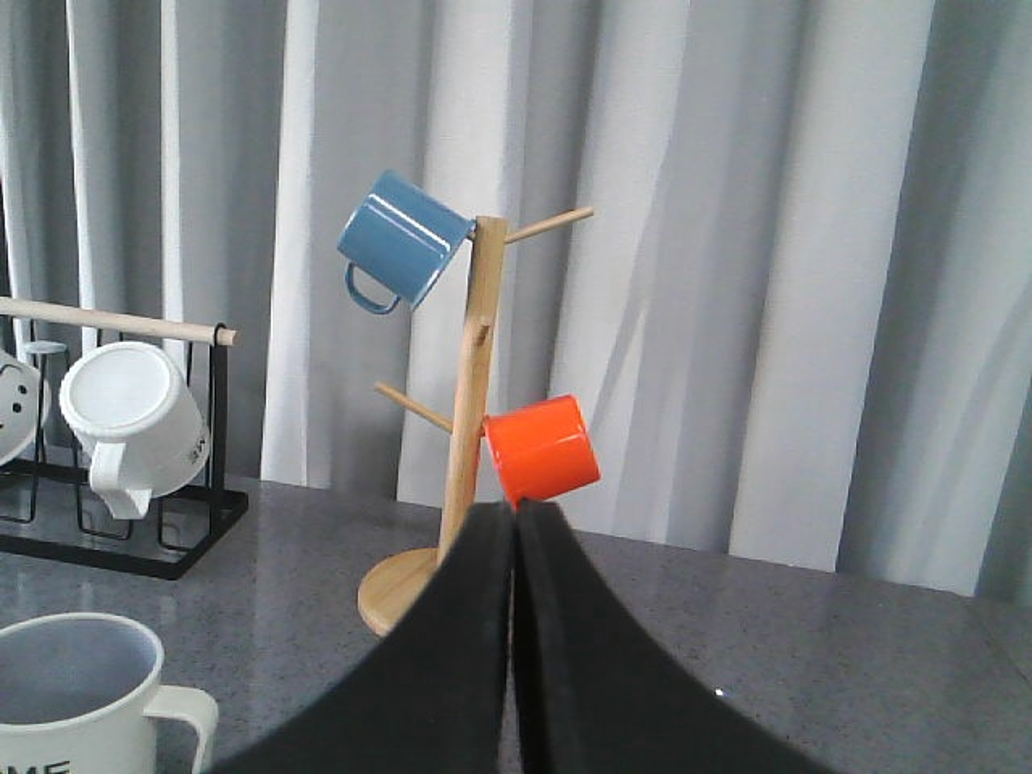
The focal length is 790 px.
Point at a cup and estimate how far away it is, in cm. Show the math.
Position in the image: (403, 234)
Opposite edges: (351, 216), (436, 276)
Size in the image = sqrt((436 - 351)**2 + (276 - 216)**2) = 104 px
True size ~ 6.6 cm
Distance = focal length * true size / size in the image = 790 * 6.6 / 104 = 50.1 cm
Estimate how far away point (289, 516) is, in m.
0.703
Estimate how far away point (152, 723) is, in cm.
35.3
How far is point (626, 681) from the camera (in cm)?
7.0
